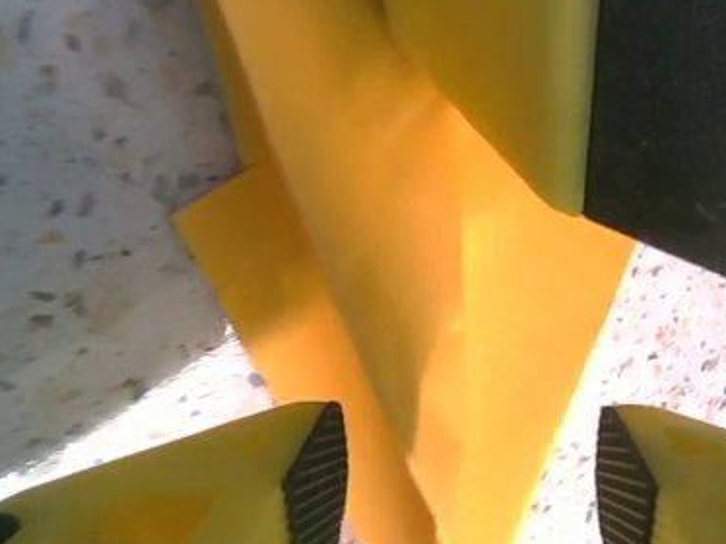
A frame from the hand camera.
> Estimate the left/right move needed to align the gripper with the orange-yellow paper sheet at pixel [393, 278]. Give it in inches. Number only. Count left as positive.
0.5
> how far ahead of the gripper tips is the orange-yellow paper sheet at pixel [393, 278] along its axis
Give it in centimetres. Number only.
2.9
